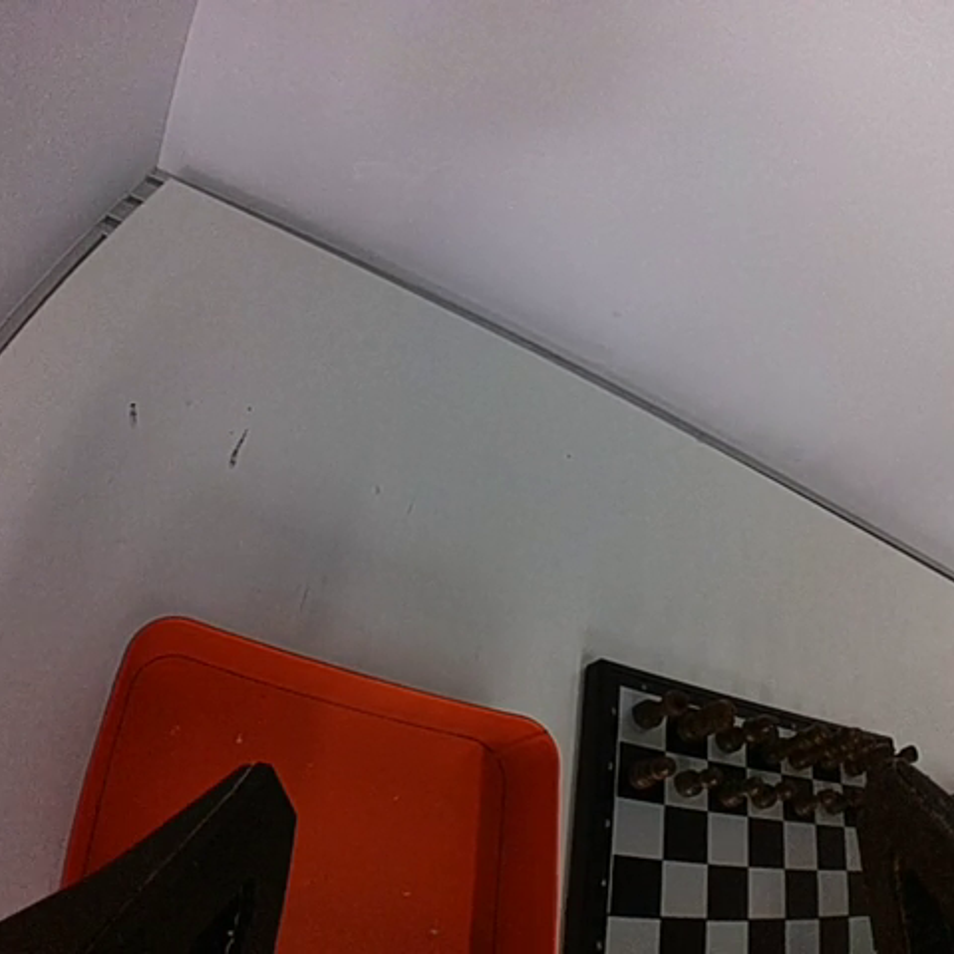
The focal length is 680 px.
The left/right displacement of the board at x=730, y=873 relative to the tool tip is 0.089 m right.
The remaining forward travel before the fingers are even with the board at x=730, y=873 is 0.139 m.
For the arm to point straight at the board at x=730, y=873, its up/down shift in the gripper's own frame is 0.261 m down.
